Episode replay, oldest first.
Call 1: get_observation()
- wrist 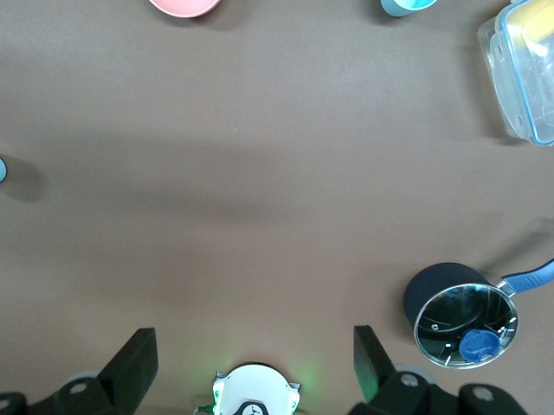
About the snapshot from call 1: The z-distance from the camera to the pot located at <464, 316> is 62.1 centimetres.
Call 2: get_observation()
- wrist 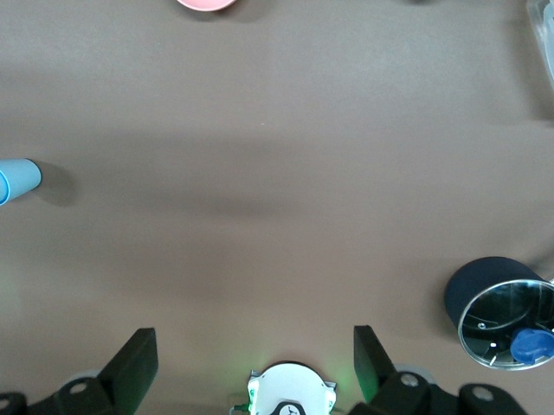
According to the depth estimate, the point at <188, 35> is 51.7 centimetres from the camera.
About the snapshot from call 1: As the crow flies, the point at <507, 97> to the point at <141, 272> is 69.4 centimetres.
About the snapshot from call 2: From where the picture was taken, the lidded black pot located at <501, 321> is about 58.9 centimetres away.
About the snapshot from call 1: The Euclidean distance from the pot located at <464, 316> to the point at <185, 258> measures 53.8 centimetres.
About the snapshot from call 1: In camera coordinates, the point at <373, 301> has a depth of 65.5 centimetres.
